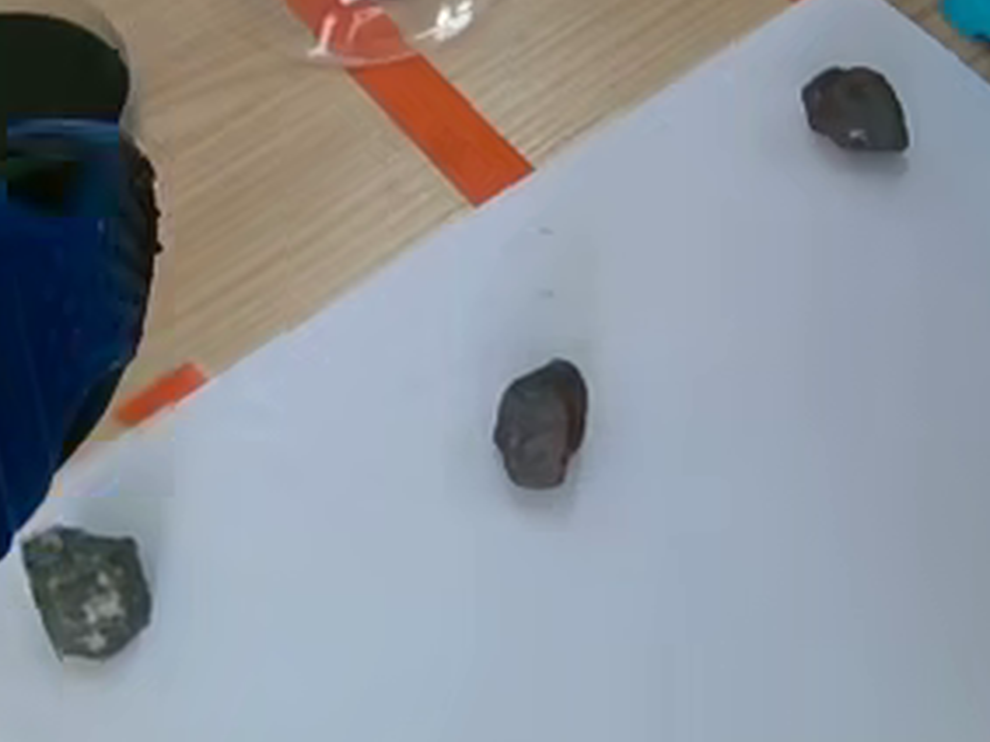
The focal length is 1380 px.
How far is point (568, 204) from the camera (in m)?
0.356
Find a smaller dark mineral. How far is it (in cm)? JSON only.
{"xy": [85, 579], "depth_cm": 28.0}
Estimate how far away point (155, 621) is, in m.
0.293
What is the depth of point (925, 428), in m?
0.319
